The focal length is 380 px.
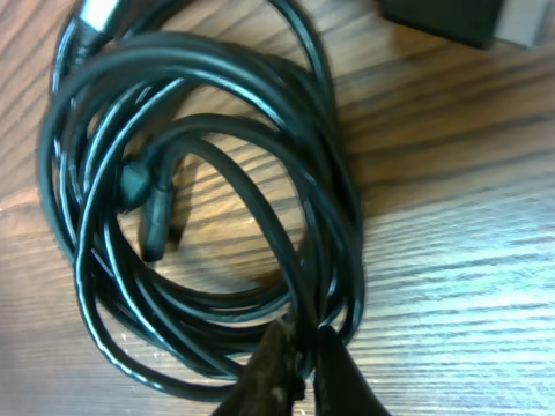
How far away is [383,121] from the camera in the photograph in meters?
0.104

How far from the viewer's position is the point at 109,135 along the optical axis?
12.6 centimetres

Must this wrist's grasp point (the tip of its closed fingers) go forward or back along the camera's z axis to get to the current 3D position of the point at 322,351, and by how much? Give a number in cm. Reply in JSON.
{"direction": "back", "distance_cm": 1.8}

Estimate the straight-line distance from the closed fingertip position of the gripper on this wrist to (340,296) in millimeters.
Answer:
26

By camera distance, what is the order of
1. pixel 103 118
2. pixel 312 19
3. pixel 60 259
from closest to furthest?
pixel 312 19 → pixel 103 118 → pixel 60 259

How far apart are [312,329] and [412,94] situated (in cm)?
6.7

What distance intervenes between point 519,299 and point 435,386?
0.047m

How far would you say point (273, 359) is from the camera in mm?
69

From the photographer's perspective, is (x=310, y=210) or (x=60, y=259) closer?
(x=310, y=210)

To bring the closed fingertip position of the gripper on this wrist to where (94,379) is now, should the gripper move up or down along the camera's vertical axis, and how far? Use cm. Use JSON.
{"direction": "down", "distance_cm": 6.7}

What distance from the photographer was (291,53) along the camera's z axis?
4.22 inches

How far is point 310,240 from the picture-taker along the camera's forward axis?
0.374 ft

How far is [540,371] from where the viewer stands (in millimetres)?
112

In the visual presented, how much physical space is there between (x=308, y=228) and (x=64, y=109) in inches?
3.50

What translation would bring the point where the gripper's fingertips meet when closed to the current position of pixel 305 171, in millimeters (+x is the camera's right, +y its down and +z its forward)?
(-1, -44, 8)

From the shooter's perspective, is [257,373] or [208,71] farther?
[208,71]

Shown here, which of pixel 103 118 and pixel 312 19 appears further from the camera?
pixel 103 118

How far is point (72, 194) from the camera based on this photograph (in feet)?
0.458

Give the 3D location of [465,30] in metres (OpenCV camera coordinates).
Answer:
(0.045, -0.043, 0.086)

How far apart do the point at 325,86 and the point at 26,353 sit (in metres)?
0.260

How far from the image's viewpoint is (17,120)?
168 millimetres

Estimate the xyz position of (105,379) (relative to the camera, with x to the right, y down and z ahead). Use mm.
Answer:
(-98, 99, 225)

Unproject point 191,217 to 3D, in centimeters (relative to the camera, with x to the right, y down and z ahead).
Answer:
(-3.3, 0.4, 14.8)

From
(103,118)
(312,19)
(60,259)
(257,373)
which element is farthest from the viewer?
(60,259)

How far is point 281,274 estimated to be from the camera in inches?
5.51

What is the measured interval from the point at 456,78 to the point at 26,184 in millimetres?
187

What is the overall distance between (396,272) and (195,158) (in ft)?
0.261
